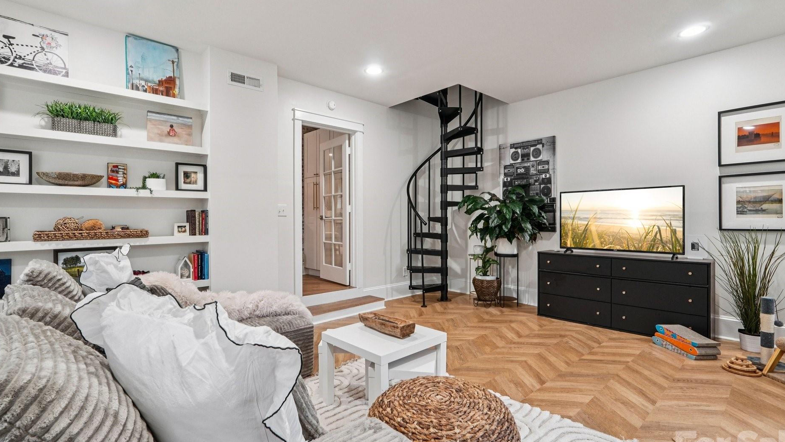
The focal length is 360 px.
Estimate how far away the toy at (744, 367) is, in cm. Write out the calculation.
Edge pixels: (721, 365), (762, 375)
True size ≈ 30.7 cm
Size in pixels = √((762 − 721)² + (375 − 365)²) = 42 px
Distance = focal length × true size / size in pixels = 360 × 30.7 / 42 = 263.1 cm
